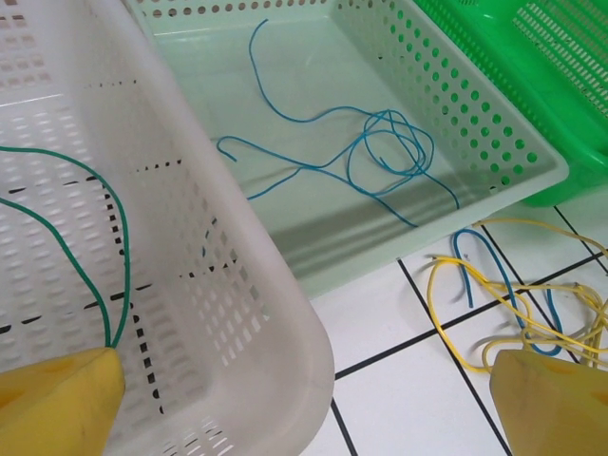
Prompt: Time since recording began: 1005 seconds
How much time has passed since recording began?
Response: 1005 seconds have passed since recording began.

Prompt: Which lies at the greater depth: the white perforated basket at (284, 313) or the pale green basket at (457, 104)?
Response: the pale green basket

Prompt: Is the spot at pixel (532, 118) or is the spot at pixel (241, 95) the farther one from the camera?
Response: the spot at pixel (241, 95)

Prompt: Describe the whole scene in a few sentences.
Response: Several plastic baskets sit on a white tiled surface with dark grout lines. Thin wires or cords lie inside two of the baskets, and yellow and blue ones are tangled on the tiles at the right. Two yellow gripper fingers show at the bottom corners.

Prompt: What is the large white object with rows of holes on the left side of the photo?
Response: It is a perforated basket.

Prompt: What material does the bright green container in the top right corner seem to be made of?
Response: It seems to be made of plastic.

